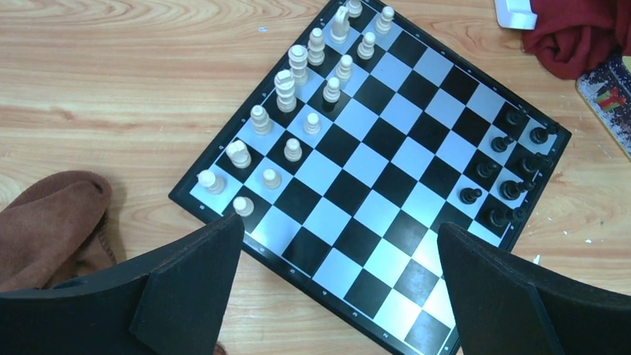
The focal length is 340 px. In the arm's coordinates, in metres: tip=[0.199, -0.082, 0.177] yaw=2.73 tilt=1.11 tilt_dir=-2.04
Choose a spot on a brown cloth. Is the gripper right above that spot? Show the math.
Brown cloth: pixel (56, 221)
Where the gripper would land: (319, 245)
Error right in the picture ≈ -0.203 m
Error up in the picture ≈ 0.011 m
Picture right, in the arm's axes = (cos(yaw), sin(yaw)) = (cos(2.73), sin(2.73)) = (-0.916, 0.400)
Picture up, in the arm's axes = (-sin(yaw), cos(yaw)) = (-0.400, -0.916)
Move = error right × picture right + error up × picture up = -0.203 × (-0.916, 0.400) + 0.011 × (-0.400, -0.916) = (0.182, -0.091) m
Goal = tip + move = (0.199, -0.082) + (0.182, -0.091) = (0.381, -0.173) m
Distance to move = √(0.182² + (-0.091)²) = 0.203 m
Lined up (within 0.02 m)? 0.203 ≥ 0.02, so no
